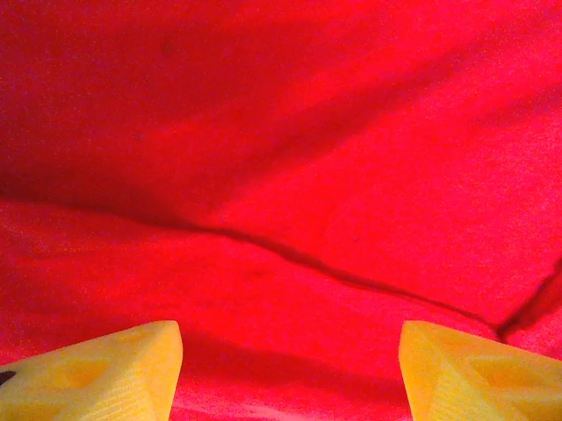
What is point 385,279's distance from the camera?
0.191m

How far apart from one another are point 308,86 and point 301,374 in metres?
0.155

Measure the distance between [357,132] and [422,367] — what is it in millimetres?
94

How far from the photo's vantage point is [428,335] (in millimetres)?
79

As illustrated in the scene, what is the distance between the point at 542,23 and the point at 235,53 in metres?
0.141

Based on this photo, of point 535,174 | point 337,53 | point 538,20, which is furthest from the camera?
point 535,174

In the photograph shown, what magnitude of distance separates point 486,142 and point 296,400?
0.570 ft

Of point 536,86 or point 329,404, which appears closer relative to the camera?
point 536,86

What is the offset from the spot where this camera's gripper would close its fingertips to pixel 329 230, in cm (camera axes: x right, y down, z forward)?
(2.0, -2.6, 7.3)

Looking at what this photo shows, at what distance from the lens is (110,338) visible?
3.05 inches

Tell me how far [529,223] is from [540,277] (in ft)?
0.155

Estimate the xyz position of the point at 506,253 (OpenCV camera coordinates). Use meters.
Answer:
(0.137, 0.027, 0.212)

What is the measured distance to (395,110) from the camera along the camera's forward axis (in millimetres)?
146

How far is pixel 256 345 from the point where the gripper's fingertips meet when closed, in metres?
0.098

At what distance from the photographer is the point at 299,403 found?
19.8cm

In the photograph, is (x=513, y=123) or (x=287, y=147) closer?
(x=287, y=147)

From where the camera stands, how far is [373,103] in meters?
0.141

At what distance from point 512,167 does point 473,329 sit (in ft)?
0.363

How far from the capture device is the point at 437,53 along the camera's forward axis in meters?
0.141

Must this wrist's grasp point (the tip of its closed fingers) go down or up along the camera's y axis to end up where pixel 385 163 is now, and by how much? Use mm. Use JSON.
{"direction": "up", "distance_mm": 57}

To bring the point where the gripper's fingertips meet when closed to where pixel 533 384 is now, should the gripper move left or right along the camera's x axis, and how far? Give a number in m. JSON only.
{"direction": "right", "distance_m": 0.044}

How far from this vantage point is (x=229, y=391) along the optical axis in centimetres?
18.0

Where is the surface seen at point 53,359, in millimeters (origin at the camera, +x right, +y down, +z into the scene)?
(-47, 30, 69)

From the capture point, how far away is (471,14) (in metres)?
0.138

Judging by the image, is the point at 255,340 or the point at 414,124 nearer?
the point at 414,124

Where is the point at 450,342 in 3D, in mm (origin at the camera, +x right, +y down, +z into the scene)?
(37, 29, 76)

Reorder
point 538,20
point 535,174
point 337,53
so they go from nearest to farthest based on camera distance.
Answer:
point 337,53
point 538,20
point 535,174
